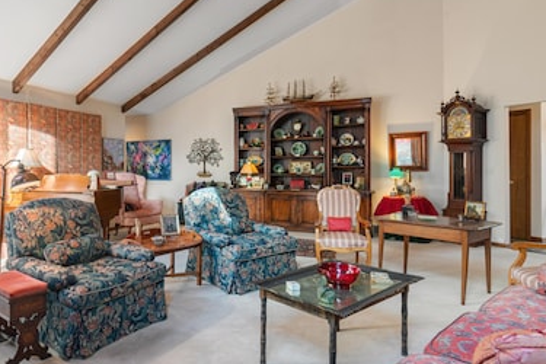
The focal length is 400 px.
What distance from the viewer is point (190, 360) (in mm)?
2476

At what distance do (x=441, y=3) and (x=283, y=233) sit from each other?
15.2ft

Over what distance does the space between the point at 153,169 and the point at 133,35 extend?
12.7 ft

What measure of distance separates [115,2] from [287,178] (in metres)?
4.36

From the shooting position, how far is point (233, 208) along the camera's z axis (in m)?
4.40

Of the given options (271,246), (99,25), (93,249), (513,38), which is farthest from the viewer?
(513,38)

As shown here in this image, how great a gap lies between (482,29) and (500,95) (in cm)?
97

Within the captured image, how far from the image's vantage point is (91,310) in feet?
8.07

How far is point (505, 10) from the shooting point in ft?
20.5

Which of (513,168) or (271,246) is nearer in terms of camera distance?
(271,246)

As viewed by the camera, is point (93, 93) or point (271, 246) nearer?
point (271, 246)

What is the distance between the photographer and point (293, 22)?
741cm

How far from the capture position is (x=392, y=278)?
2.94 m

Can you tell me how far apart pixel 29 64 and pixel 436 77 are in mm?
6068

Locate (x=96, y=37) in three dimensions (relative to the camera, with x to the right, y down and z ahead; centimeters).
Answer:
(-248, -203, 524)

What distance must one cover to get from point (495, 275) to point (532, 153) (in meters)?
3.07

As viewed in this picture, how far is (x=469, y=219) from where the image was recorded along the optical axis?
181 inches

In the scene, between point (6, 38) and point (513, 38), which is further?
point (513, 38)

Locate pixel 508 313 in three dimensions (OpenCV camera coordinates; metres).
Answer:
(1.24, 0.73, 2.43)

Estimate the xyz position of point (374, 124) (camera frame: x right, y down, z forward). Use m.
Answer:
(1.63, -0.96, 7.21)

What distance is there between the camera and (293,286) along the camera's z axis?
2542 mm

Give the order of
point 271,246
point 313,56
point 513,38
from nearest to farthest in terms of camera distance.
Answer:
1. point 271,246
2. point 513,38
3. point 313,56

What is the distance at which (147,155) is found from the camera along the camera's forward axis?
29.2 feet
